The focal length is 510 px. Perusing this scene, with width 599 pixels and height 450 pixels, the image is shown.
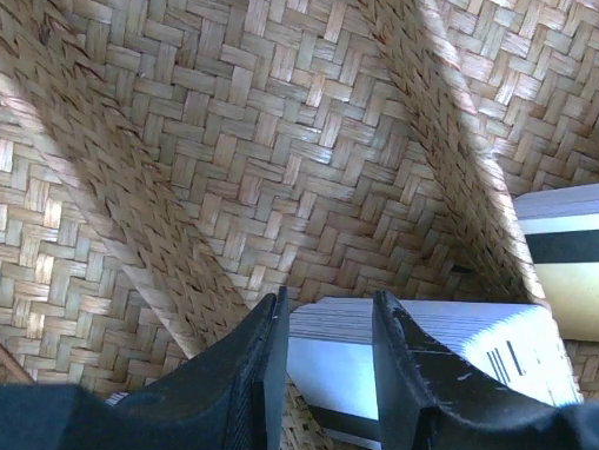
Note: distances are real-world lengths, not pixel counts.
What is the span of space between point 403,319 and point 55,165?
0.08 meters

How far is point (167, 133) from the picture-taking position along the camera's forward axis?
173 mm

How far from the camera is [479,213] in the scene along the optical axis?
0.487 ft

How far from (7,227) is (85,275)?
0.03 meters

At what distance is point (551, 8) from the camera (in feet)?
0.55

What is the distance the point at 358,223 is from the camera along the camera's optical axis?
0.19m

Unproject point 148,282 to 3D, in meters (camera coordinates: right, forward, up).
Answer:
(-0.036, 0.124, -0.014)

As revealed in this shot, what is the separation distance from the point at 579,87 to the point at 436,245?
76 mm

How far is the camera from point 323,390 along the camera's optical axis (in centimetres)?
18.2

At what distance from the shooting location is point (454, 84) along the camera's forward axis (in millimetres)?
113

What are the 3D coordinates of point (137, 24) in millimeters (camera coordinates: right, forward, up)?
(-50, 161, 62)

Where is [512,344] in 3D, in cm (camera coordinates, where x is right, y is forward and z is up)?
(5.8, 13.4, -3.2)

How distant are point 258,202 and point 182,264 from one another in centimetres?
3.9

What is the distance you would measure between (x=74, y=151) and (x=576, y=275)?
0.16 meters

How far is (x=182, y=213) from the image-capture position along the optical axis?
0.582 ft

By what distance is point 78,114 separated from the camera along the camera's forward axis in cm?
13.7

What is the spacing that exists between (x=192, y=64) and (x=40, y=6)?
44 millimetres

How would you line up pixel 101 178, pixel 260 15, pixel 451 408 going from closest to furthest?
pixel 451 408 < pixel 101 178 < pixel 260 15

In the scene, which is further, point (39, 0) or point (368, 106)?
point (368, 106)

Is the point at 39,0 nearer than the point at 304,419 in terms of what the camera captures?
Yes

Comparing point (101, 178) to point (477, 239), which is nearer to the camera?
point (101, 178)

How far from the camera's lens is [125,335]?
0.645 ft

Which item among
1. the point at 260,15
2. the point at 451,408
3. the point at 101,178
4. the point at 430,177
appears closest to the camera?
the point at 451,408
